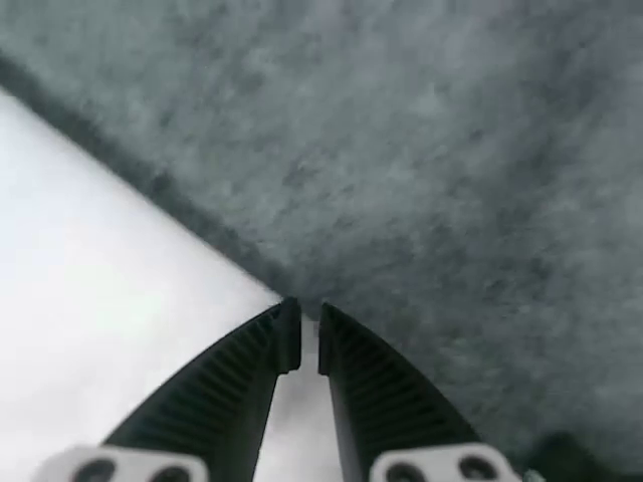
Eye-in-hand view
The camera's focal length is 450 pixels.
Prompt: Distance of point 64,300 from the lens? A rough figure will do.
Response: The camera is 12 cm from point 64,300.

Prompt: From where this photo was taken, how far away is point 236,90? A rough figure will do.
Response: 12 cm from the camera.

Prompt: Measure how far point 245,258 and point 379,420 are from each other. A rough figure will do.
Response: About 6 cm, straight-line.

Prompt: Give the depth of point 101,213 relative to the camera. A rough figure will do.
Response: 12 cm from the camera.

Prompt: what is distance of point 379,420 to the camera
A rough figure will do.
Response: Maybe 9 cm.

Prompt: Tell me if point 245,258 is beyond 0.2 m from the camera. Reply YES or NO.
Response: NO

